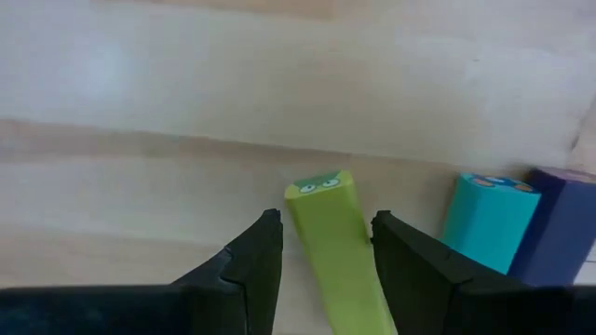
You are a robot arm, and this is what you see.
Is 0.04 m more than the distance from the fingertips to the dark purple block at (560, 236)?
Answer: no
What lateral offset do the fingertips have to make up to be aligned with the yellow-green block at (321, 199)?
Answer: 0.003 m to the left
Using the camera on the wrist, should the hand be nudged up or down to point right at the yellow-green block at (321, 199)?
Answer: up
